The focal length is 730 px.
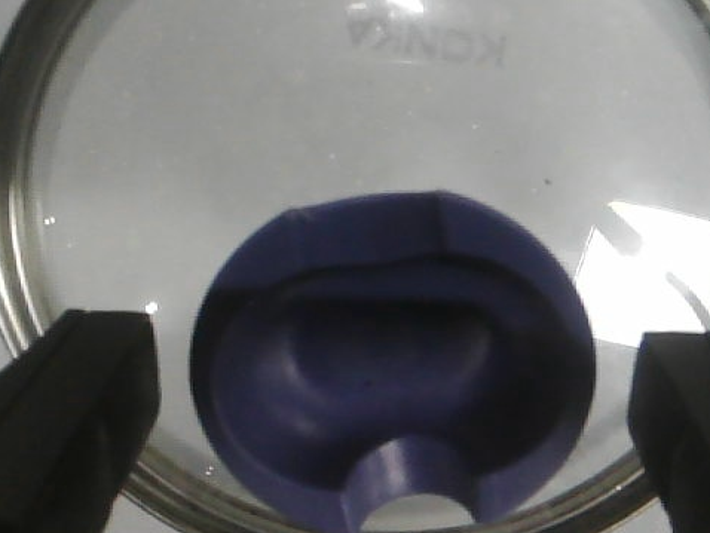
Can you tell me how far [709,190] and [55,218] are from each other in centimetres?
13.9

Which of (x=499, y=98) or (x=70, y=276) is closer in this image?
(x=499, y=98)

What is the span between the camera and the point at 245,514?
0.182m

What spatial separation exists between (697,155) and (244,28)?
9.6cm

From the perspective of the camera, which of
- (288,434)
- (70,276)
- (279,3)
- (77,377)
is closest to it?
(77,377)

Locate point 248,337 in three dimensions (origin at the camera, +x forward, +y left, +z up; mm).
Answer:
(109, 15, -10)

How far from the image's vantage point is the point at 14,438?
8.3cm

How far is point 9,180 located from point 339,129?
69 millimetres

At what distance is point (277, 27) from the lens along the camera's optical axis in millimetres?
143

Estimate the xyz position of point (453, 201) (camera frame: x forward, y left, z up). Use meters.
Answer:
(0.098, -0.013, 0.009)

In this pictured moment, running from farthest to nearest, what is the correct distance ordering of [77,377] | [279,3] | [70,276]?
[70,276]
[279,3]
[77,377]

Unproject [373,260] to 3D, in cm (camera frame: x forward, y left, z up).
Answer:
(10.3, -0.3, 0.1)

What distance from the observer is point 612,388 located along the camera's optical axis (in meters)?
0.171

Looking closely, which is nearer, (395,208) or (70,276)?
(395,208)

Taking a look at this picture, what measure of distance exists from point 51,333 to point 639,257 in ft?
0.384

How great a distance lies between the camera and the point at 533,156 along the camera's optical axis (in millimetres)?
150

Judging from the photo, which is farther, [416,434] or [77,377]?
[416,434]

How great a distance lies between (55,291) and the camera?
16.8cm

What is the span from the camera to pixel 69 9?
0.142 m

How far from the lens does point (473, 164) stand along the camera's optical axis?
152mm

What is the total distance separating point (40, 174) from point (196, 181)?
0.032m

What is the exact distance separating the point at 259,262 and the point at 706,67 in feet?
0.331

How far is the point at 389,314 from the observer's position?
111mm
